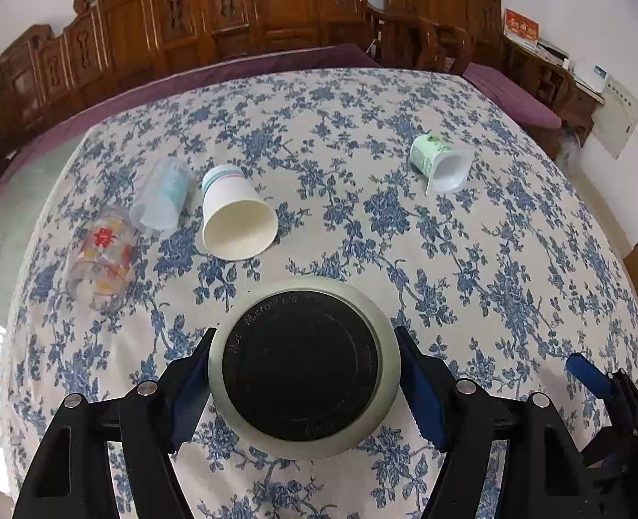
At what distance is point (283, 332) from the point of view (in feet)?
0.314

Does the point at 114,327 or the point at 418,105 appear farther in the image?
the point at 418,105

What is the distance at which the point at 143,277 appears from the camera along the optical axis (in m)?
0.258

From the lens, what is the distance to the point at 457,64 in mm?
630

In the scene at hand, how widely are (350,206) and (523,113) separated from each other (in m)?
0.975

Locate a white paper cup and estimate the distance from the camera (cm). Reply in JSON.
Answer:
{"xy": [235, 218], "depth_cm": 23.6}

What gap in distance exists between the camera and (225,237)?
0.804 ft

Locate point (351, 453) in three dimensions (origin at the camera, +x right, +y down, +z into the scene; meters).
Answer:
(0.026, 0.150, 0.179)

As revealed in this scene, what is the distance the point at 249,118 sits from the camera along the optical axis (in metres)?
0.418

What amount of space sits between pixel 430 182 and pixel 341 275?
16.0 cm

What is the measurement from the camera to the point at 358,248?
11.01 inches

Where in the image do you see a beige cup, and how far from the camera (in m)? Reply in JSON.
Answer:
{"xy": [304, 368], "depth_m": 0.088}

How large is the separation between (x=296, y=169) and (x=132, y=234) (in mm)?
216

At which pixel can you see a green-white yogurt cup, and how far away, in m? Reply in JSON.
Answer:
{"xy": [443, 163], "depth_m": 0.290}

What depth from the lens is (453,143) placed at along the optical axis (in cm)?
39.1

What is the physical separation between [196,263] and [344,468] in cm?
23.5

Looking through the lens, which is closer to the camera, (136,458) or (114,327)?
(136,458)

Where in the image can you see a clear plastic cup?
(162,197)

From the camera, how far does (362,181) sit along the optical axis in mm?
332

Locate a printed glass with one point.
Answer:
[101, 259]

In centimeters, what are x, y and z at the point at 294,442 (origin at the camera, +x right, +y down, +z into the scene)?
(-0.7, 6.0, 7.8)

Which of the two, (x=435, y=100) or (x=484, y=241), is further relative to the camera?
(x=435, y=100)
